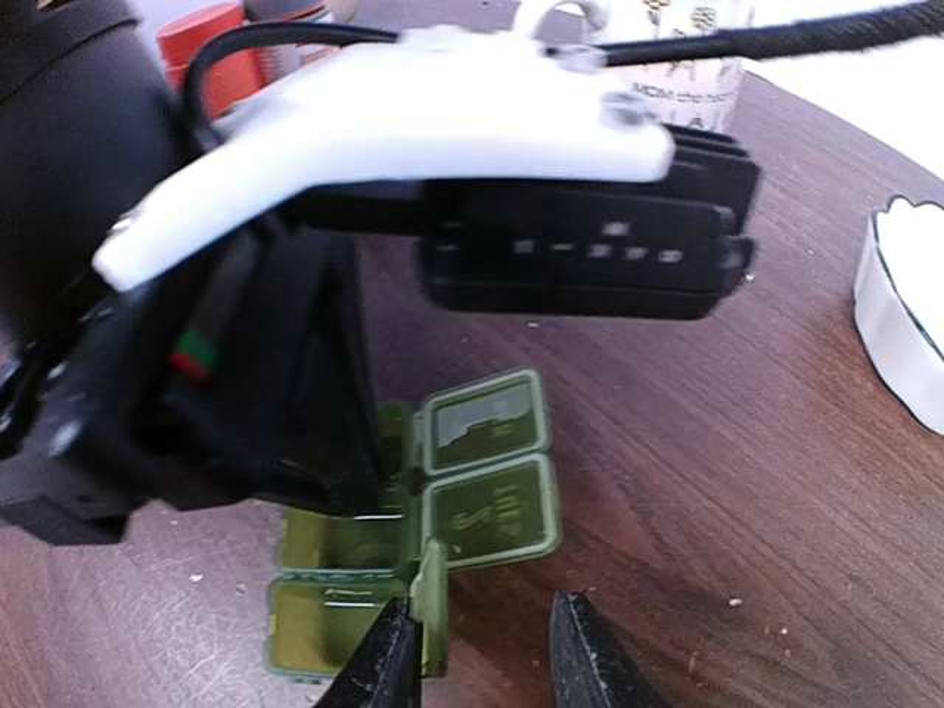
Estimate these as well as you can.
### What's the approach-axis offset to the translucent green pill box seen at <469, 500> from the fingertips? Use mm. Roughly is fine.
42 mm

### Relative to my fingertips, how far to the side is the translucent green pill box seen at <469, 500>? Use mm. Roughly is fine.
4 mm to the left

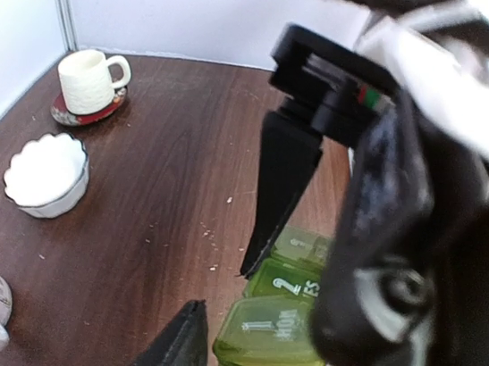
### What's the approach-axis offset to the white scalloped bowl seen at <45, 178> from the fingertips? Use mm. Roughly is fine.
258 mm

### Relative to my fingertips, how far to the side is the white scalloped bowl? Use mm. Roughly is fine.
342 mm to the left

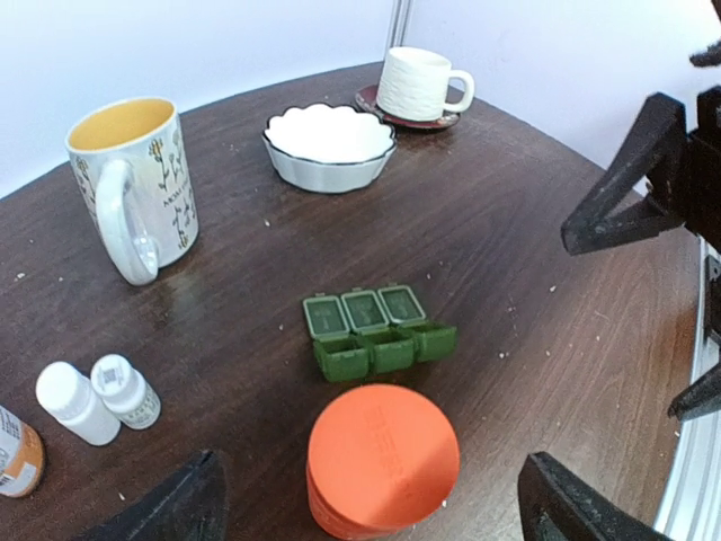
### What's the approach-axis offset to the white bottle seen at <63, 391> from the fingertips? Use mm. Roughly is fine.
47 mm

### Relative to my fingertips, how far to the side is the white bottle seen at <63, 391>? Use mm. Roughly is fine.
163 mm to the left

